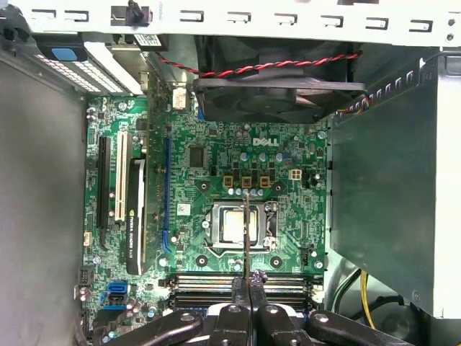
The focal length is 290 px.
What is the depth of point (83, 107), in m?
0.283
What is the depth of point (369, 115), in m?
0.223
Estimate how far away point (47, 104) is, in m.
0.230
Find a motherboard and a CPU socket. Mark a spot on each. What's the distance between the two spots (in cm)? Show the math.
Motherboard: at (171, 174), depth ≈ 28.9 cm
CPU socket: at (225, 219), depth ≈ 28.4 cm
Gap across the image ≈ 7.0 cm
Depth gap = 28.9 − 28.4 = 0.5 cm
Total distance = √(gap across the image² + depth gap²) = √(7.0² + 0.5²) = 7.0 cm
